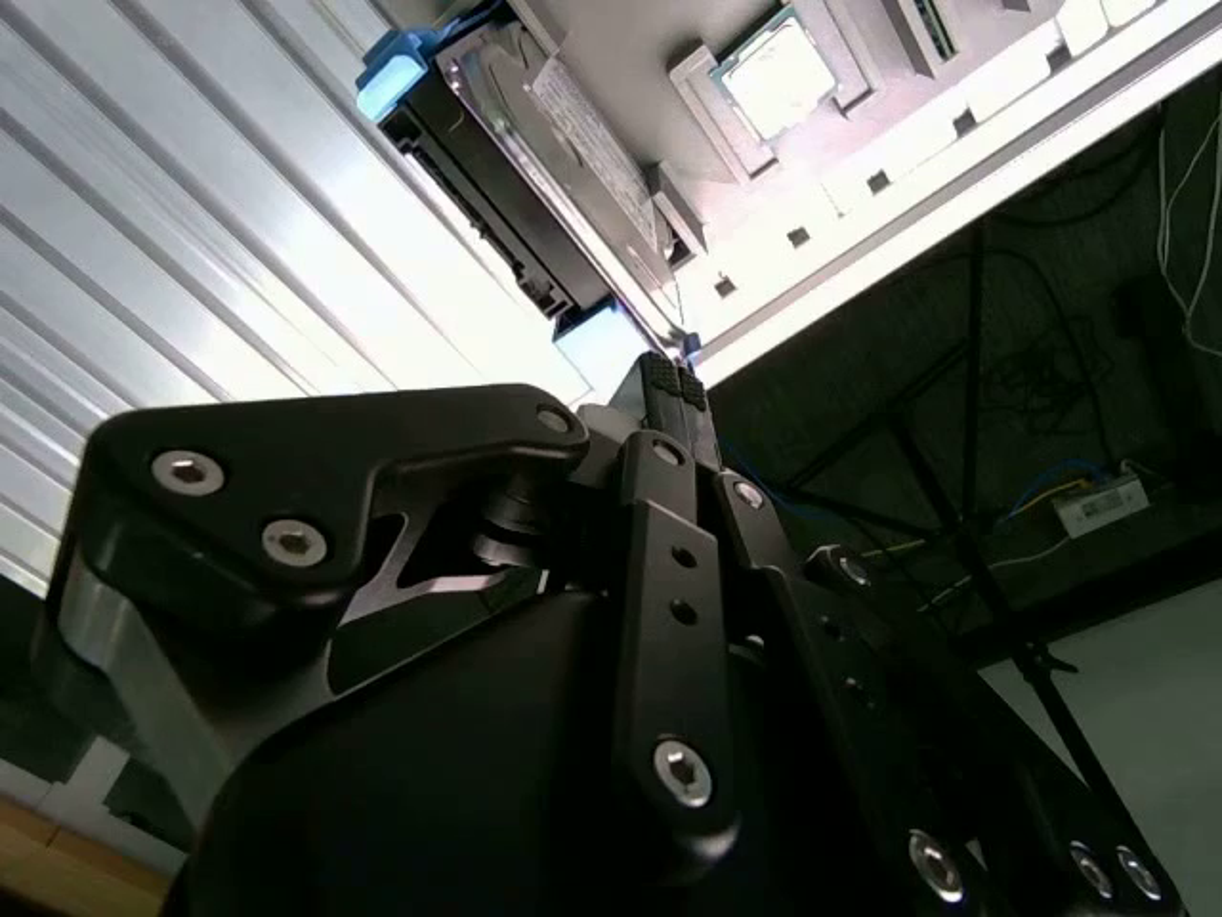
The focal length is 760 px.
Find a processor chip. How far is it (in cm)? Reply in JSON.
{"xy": [778, 77], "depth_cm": 28.7}
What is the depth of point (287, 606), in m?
0.068
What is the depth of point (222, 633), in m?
0.069
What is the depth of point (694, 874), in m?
0.060
